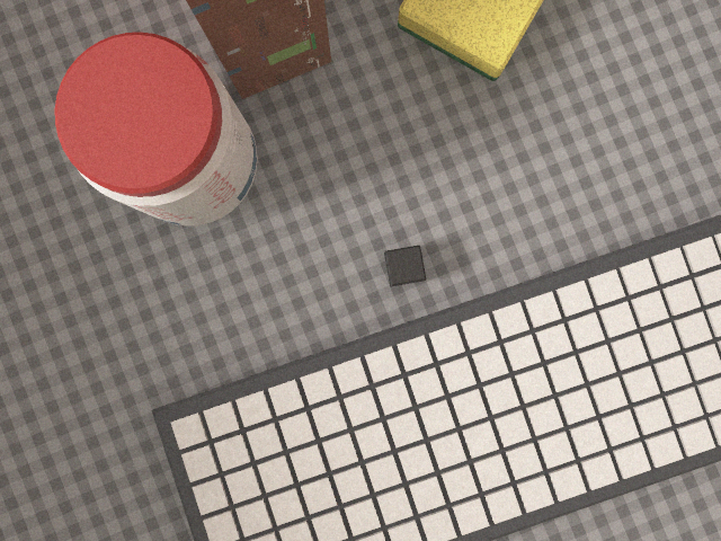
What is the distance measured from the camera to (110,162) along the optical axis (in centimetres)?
34.0

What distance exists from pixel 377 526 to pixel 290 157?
0.216 m

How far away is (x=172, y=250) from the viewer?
45.4 centimetres

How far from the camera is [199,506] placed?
0.431 m

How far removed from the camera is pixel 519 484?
0.432 m

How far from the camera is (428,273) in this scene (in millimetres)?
454

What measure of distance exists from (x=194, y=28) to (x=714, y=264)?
32.9cm

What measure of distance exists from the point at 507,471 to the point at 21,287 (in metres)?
0.298

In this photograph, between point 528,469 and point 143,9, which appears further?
point 143,9

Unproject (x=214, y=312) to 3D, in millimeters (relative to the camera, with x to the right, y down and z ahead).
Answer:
(-85, 25, 453)

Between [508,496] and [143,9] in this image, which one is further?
[143,9]

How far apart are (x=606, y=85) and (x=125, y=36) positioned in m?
0.274

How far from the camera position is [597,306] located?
43.9cm

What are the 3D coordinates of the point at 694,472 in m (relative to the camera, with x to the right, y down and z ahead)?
(0.192, 0.116, 0.449)

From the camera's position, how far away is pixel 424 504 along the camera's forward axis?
43.1cm

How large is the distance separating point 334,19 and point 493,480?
11.06 inches

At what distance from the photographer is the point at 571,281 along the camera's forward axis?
1.442 feet

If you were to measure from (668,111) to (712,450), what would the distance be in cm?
19.6

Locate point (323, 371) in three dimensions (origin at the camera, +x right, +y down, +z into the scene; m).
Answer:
(-0.020, 0.056, 0.434)

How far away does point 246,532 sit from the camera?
43.0 centimetres
